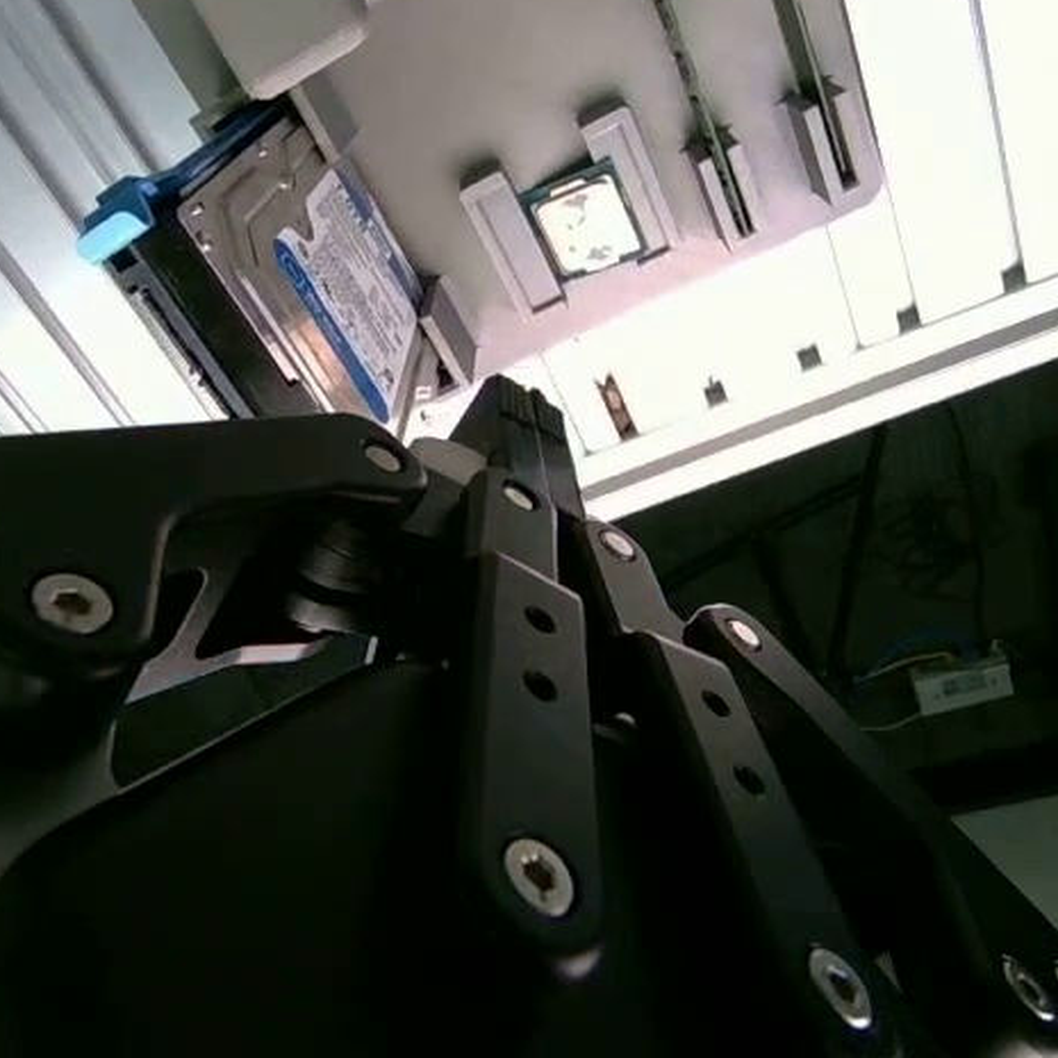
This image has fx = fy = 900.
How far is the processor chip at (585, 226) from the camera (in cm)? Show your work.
True span ≈ 3.6 cm
Opposite edges: (566, 178), (603, 268)
Span in pixels = sqrt((603 - 566)^2 + (268 - 178)^2) = 97 px
Distance from the camera = focal length * true span / span in pixels = 900 * 3.6 / 97 = 33.4 cm
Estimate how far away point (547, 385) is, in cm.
38.5
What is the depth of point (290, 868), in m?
0.066
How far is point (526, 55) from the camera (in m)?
0.306
